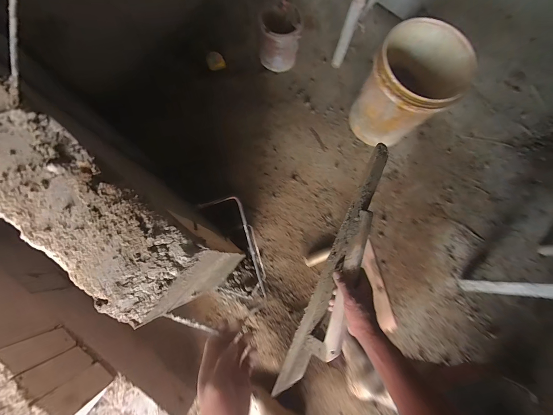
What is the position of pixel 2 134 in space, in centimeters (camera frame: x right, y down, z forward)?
(-36.6, -9.7, 32.9)

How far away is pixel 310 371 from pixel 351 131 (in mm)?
975

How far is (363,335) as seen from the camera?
1.519ft

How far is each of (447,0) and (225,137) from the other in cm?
129.7

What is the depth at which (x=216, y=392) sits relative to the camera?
1.122 ft

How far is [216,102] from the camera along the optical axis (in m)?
1.093

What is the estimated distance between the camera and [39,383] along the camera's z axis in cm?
54.6

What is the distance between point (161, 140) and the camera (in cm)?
95.7

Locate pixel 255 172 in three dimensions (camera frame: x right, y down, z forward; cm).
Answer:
(-8.9, -15.2, 105.7)

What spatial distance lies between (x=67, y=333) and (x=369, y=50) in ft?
5.363

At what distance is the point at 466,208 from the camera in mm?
1056

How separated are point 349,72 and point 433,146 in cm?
51.0

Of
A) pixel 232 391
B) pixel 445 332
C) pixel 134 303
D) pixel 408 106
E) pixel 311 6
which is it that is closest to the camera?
pixel 134 303

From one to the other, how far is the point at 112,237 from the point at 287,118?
0.929 metres

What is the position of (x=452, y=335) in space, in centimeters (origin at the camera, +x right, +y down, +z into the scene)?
(67.1, 48.7, 93.9)

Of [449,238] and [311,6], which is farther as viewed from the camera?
[311,6]

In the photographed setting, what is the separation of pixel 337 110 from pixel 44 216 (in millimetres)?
1102

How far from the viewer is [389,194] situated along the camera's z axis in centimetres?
104.9

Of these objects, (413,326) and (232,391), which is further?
(413,326)

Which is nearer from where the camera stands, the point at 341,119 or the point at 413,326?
the point at 413,326

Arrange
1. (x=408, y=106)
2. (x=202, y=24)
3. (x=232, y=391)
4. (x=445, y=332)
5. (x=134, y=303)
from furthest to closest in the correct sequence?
(x=202, y=24), (x=445, y=332), (x=408, y=106), (x=232, y=391), (x=134, y=303)

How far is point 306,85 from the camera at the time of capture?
1.148 meters

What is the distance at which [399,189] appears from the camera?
1.052 m
